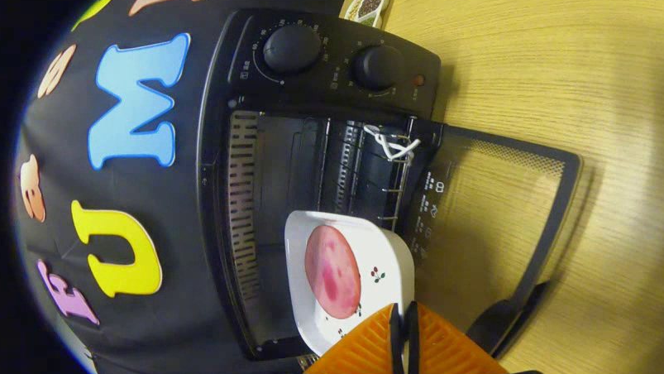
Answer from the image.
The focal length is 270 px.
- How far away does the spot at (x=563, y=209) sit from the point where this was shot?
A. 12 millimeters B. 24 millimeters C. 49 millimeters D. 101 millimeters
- D. 101 millimeters
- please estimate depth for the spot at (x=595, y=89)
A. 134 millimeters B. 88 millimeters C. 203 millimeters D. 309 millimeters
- B. 88 millimeters
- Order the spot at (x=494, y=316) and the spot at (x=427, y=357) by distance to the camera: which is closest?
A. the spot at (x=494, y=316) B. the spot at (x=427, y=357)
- B. the spot at (x=427, y=357)
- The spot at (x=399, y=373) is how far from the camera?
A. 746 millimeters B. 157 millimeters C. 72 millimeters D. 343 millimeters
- C. 72 millimeters
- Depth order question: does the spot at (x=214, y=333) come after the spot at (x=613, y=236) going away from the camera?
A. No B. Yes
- B. Yes
